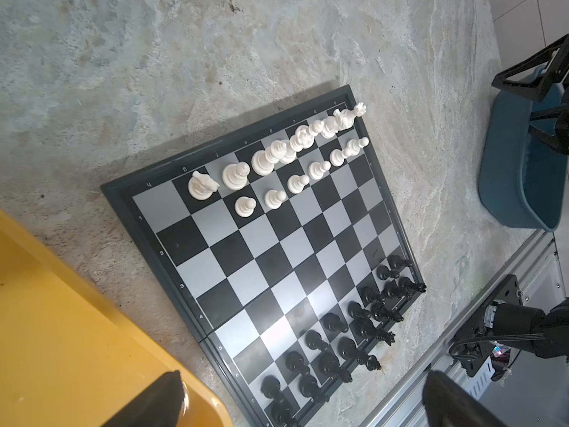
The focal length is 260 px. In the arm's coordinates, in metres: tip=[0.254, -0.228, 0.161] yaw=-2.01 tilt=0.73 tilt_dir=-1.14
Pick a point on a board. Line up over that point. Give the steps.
Board: pixel (252, 276)
Where the gripper would land: (218, 315)
Error right in the picture ≈ 0.028 m
Error up in the picture ≈ 0.027 m
Picture right, in the arm's axes = (cos(yaw), sin(yaw)) = (cos(-2.01), sin(-2.01)) = (-0.425, -0.905)
Picture up, in the arm's axes = (-sin(yaw), cos(yaw)) = (0.905, -0.425)
Move = error right * picture right + error up * picture up = 0.028 * (-0.425, -0.905) + 0.027 * (0.905, -0.425) = (0.013, -0.037) m
Target = tip + move = (0.254, -0.228) + (0.013, -0.037) = (0.267, -0.265) m
Distance to move = sqrt(0.013^2 + (-0.037)^2) = 0.039 m
Lined up before moving (within 0.02 m)? 0.039 >= 0.02, so no
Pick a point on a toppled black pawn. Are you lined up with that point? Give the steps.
Toppled black pawn: pixel (348, 347)
Where the gripper would land: (218, 315)
Error right in the picture ≈ 0.128 m
Error up in the picture ≈ -0.044 m
Picture right, in the arm's axes = (cos(yaw), sin(yaw)) = (cos(-2.01), sin(-2.01)) = (-0.425, -0.905)
Picture up, in the arm's axes = (-sin(yaw), cos(yaw)) = (0.905, -0.425)
Move = error right * picture right + error up * picture up = 0.128 * (-0.425, -0.905) + (-0.044) * (0.905, -0.425) = (-0.094, -0.097) m
Target = tip + move = (0.254, -0.228) + (-0.094, -0.097) = (0.160, -0.325) m
Distance to move = sqrt((-0.094)^2 + (-0.097)^2) = 0.135 m
Lined up (within 0.02 m)? 0.135 >= 0.02, so no
